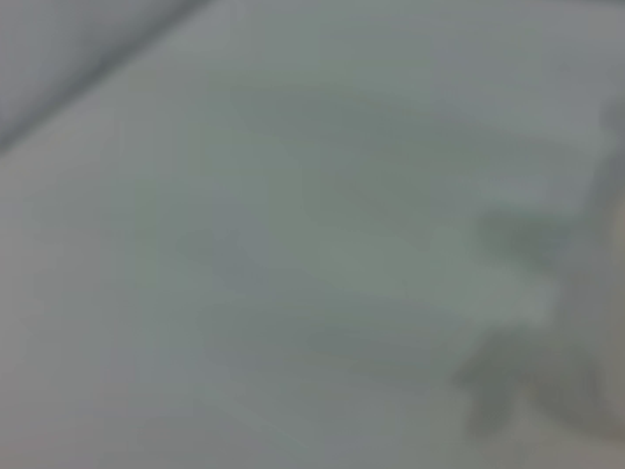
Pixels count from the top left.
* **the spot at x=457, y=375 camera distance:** 441 mm.
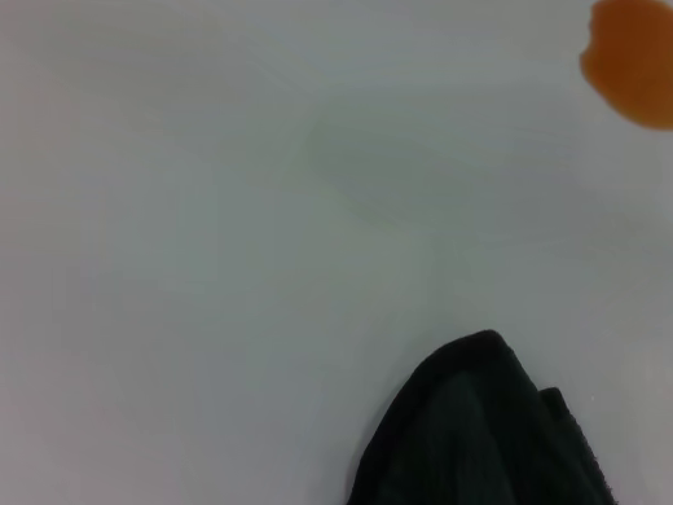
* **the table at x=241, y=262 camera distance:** 277 mm.
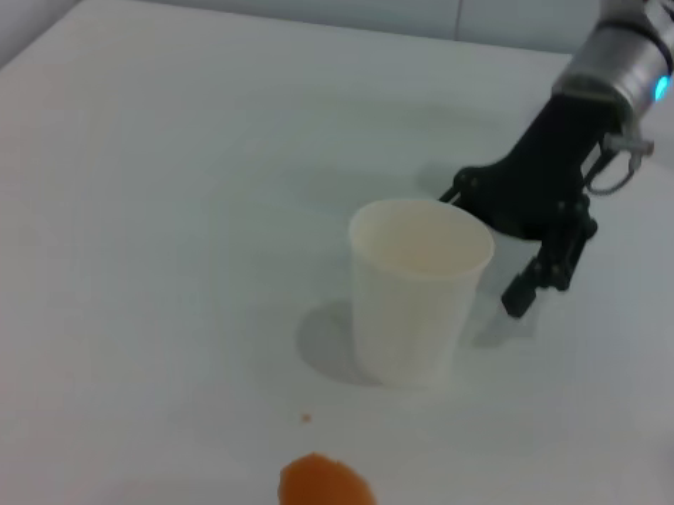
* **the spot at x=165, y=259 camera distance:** 527 mm.
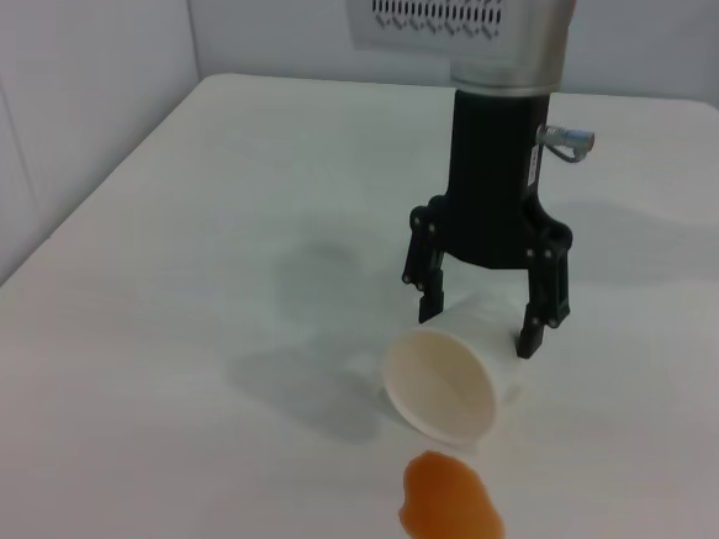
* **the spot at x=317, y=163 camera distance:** 716 mm.
